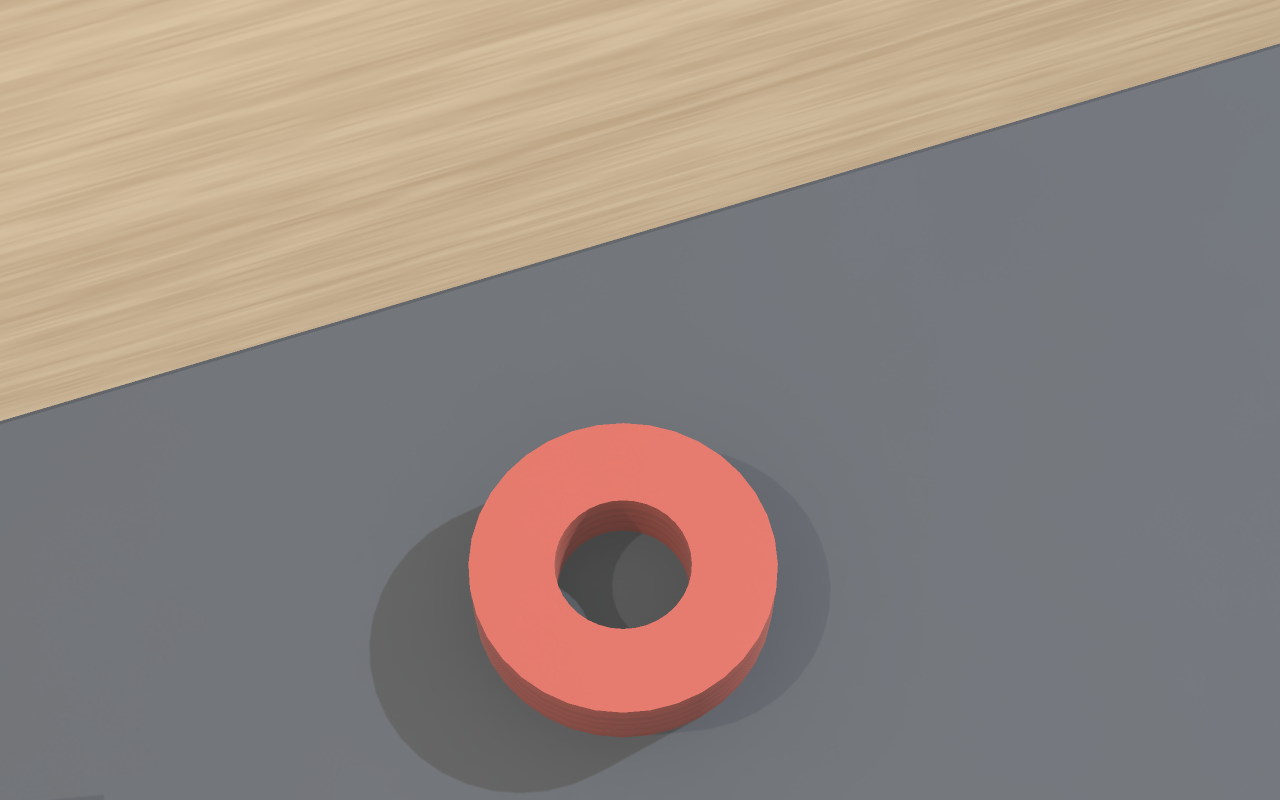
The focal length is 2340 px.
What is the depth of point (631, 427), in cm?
55.9
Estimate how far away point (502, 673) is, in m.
0.547
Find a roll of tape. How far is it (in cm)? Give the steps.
Location: (592, 503)
Edge pixels: (611, 424), (637, 735)
Size in the image = √((637 - 611)² + (735 - 424)²) = 312 px
True size ≈ 7.4 cm
Depth = focal length · true size / size in the image = 2340 · 7.4 / 312 = 55.5 cm
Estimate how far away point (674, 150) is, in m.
1.163
